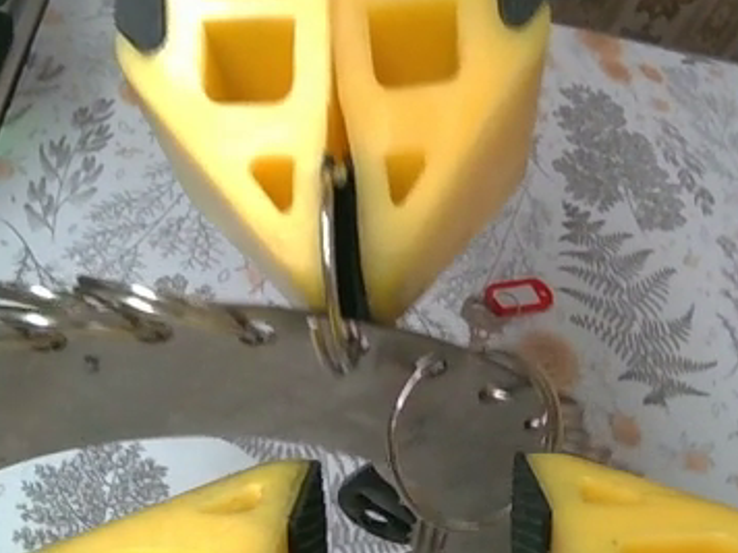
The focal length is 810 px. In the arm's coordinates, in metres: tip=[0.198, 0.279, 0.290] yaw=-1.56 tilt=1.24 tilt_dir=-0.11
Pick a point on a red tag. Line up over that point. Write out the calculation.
Red tag: pixel (517, 297)
Spot straight below the gripper: below the image
Error right in the image ≈ 0.159 m
Error up in the image ≈ 0.259 m
Image right, in the arm's axes = (cos(yaw), sin(yaw)) = (cos(-1.56), sin(-1.56)) = (0.011, -1.000)
Image up, in the arm's axes = (-sin(yaw), cos(yaw)) = (1.000, 0.011)
Move = error right × image right + error up × image up = 0.159 × (0.011, -1.000) + 0.259 × (1.000, 0.011) = (0.261, -0.156) m
Goal = tip + move = (0.198, 0.279) + (0.261, -0.156) = (0.459, 0.123) m
Length of the move = √(0.261² + (-0.156)²) = 0.304 m
Already lined up (within 0.02 m)? 0.304 ≥ 0.02, so no
